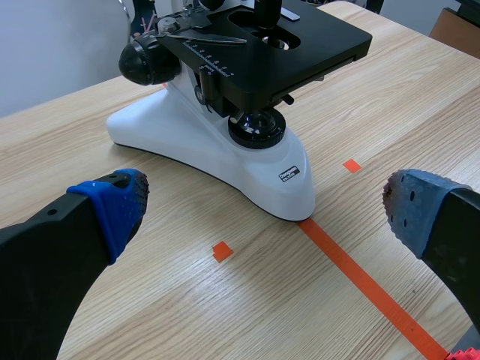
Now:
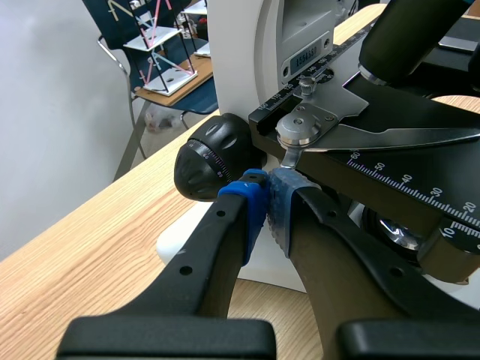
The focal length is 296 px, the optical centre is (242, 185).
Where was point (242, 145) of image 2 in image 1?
[163, 50]
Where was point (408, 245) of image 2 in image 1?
[247, 130]
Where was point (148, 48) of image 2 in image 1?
out of view
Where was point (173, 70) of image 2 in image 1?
hidden
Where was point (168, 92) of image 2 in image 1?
hidden
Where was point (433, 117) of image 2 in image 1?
[234, 34]
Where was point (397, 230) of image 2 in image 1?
[246, 123]
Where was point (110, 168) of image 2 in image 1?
hidden
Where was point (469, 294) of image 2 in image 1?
[276, 167]
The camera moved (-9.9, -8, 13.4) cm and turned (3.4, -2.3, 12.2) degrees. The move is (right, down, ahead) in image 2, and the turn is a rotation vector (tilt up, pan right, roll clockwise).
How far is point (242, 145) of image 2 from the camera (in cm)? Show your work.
Same point in image 1: (163, 50)
Lens distortion: small
Corrected for the turn = (163, 50) rotated by (-3.4, 2.3, -12.2) degrees = (153, 90)
Shift in x = 153 − 242 = -89 px
Pixels from centre = 153 − 242 = -89 px
Depth = (focal length × move right − pixels from centre × move ahead) ÷ shift = (296 × (-9.9) − (-89) × 13.4) ÷ (-89) = (-2930.4 − (-1192.6)) ÷ (-89) = -1737.8 ÷ (-89) = 19.5 cm
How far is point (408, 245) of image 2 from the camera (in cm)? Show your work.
Same point in image 1: (247, 130)
Lens distortion: small
Corrected for the turn = (247, 130) rotated by (-3.4, 2.3, -12.2) degrees = (249, 147)
Shift in x = 249 − 408 = -159 px
Pixels from centre = 249 − 242 = 7 px
Depth = (focal length × move right − pixels from centre × move ahead) ÷ shift = (296 × (-9.9) − 7 × 13.4) ÷ (-159) = (-2930.4 − 93.8) ÷ (-159) = -3024.2 ÷ (-159) = 19.0 cm
